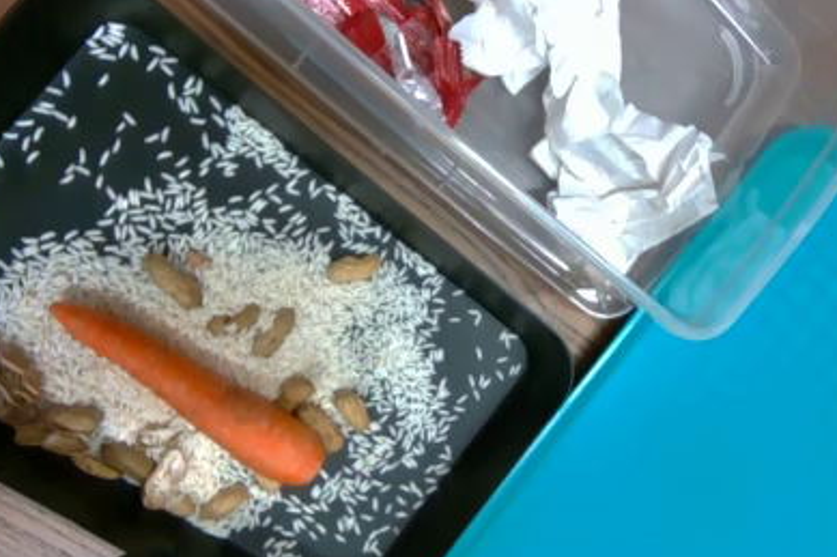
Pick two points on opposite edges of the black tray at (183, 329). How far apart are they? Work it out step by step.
Actual size ≈ 19.6 cm
Edges: (41, 501), (333, 151)
Size in pixels = √((333 − 41)² + (501 − 151)²) = 456 px
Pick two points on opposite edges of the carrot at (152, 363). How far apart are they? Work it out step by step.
Actual size ≈ 12.8 cm
Edges: (64, 304), (316, 472)
Size in pixels = √((316 − 64)² + (472 − 304)²) = 303 px
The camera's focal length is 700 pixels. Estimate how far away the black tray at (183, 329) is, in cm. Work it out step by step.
Distance from the camera = focal length × actual size / size in pixels = 700 × 19.6 / 456 = 30.1 cm
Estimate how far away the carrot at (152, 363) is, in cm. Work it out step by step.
Distance from the camera = focal length × actual size / size in pixels = 700 × 12.8 / 303 = 29.6 cm
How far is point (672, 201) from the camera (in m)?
0.331
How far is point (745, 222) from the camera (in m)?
0.347
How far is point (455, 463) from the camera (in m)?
0.364
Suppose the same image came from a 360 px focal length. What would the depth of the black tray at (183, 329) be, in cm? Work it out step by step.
Distance from the camera = focal length × actual size / size in pixels = 360 × 19.6 / 456 = 15.5 cm
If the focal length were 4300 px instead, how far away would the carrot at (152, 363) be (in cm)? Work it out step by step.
Distance from the camera = focal length × actual size / size in pixels = 4300 × 12.8 / 303 = 181.7 cm
